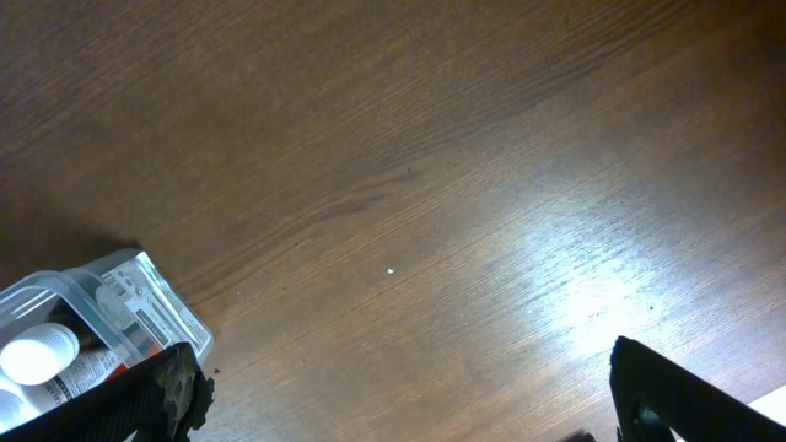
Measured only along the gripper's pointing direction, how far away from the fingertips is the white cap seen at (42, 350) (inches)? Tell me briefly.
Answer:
Looks like 3.9in.
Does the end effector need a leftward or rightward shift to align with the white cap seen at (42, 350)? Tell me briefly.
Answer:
The white cap seen at (42, 350)? left.
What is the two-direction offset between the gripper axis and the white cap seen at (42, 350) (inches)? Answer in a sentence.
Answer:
Move the gripper 7.7in left and 3.5in down.
